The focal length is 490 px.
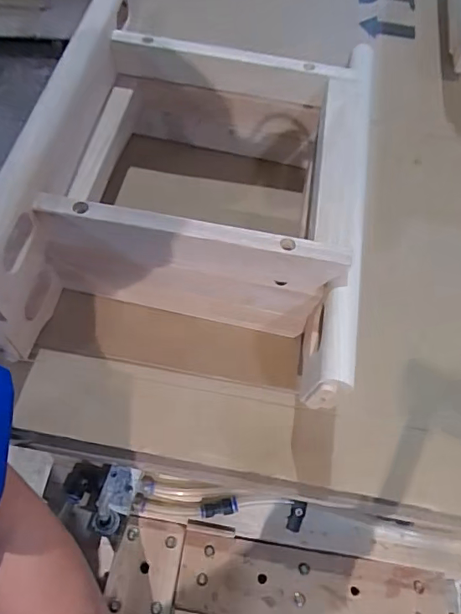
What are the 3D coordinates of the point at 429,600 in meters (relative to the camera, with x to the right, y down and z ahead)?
(0.211, 0.311, 0.506)

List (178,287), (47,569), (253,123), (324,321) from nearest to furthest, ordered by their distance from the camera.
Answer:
(47,569)
(324,321)
(178,287)
(253,123)

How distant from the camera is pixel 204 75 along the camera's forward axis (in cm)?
58.6

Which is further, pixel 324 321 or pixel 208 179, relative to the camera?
pixel 208 179

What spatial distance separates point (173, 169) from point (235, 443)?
0.375m

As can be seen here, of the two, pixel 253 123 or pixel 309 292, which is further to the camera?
pixel 253 123

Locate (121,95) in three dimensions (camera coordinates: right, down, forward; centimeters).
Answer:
(-12.1, -23.5, 55.8)

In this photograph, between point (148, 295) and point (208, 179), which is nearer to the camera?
point (148, 295)

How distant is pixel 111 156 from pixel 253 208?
19.0 centimetres

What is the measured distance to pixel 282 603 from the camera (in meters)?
0.491

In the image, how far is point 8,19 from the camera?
6.894 ft

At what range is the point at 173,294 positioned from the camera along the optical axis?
1.702ft

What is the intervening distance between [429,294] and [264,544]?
342 millimetres

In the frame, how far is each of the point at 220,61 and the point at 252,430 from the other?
0.408 metres

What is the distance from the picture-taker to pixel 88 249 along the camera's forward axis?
47.8 centimetres

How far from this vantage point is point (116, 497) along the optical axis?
19.52 inches

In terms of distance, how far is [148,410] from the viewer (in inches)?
19.16

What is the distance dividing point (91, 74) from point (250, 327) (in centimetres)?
31.7

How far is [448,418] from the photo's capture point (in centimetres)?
50.5

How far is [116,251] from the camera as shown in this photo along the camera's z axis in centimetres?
47.4

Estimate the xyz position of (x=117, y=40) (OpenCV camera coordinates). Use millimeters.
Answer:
(-128, -301, 571)

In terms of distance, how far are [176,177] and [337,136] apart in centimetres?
22.6

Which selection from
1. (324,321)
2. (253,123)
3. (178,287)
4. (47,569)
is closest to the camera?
(47,569)
